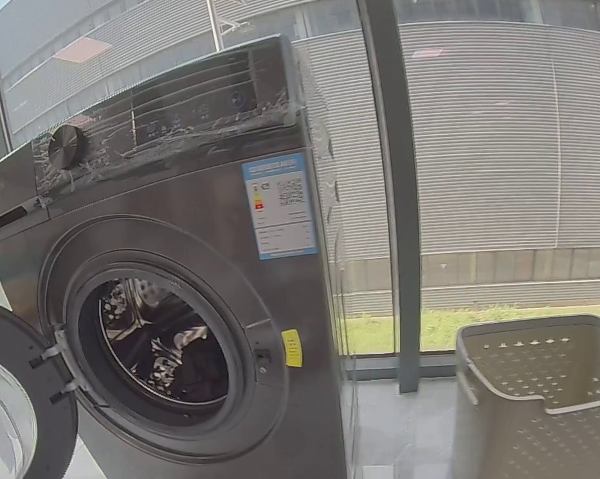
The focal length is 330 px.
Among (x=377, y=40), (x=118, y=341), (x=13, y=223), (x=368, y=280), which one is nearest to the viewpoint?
(x=13, y=223)

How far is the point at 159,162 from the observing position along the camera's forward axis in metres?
0.37

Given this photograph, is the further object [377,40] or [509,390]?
[377,40]

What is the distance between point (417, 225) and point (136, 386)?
757 mm

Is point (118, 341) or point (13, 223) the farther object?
point (118, 341)

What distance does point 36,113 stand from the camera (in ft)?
3.59

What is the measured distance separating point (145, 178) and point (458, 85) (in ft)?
2.68

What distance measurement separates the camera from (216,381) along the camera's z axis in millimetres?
503

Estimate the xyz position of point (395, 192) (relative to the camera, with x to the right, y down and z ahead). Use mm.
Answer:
(240, -123, 855)

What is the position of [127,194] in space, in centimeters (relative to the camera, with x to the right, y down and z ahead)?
(-20.7, -6.4, 39.0)

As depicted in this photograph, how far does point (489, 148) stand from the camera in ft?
2.86

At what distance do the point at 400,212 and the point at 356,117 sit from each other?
0.30 metres

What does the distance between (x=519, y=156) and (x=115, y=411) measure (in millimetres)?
1160

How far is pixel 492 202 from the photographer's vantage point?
903 mm

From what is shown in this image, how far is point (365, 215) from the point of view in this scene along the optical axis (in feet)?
3.26

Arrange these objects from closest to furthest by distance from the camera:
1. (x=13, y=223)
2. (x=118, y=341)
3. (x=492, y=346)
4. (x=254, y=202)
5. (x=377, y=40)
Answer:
1. (x=254, y=202)
2. (x=13, y=223)
3. (x=118, y=341)
4. (x=492, y=346)
5. (x=377, y=40)

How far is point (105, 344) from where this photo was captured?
51.5cm

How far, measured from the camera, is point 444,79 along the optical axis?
84.1 cm

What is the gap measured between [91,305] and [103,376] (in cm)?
14.5

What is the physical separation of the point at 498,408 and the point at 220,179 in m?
0.50

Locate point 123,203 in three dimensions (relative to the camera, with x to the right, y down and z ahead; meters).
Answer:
(-0.217, -0.054, 0.395)

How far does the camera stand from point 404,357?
36.63 inches

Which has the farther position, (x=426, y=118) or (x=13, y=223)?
(x=426, y=118)
